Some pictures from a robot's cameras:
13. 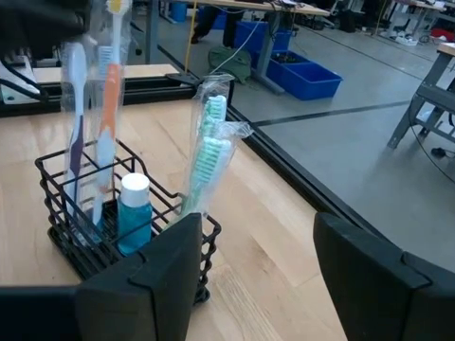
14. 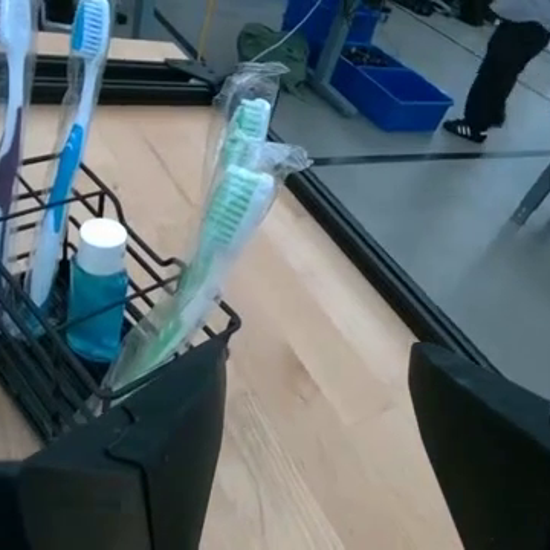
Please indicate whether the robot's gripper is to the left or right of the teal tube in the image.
right
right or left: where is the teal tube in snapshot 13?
left
